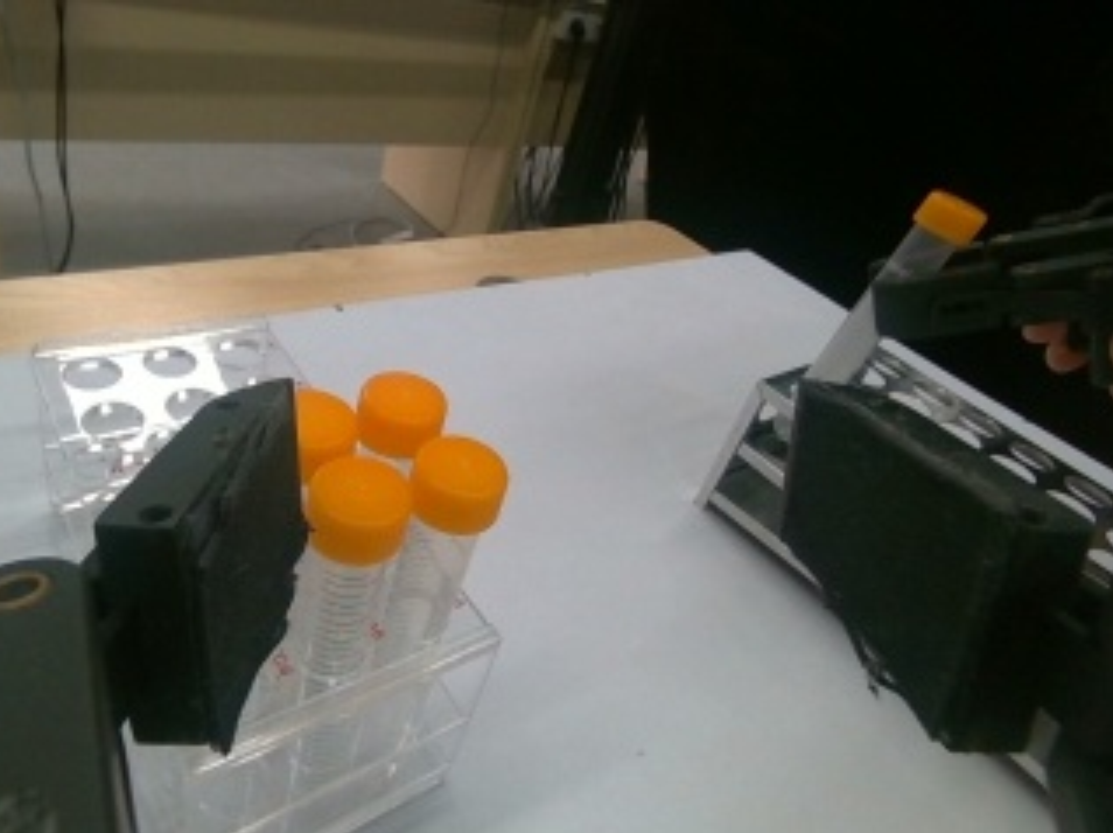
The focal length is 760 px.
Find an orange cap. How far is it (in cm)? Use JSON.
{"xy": [456, 477], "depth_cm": 16.0}
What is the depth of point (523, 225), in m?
1.932
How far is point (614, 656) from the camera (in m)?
0.285
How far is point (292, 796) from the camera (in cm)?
19.6
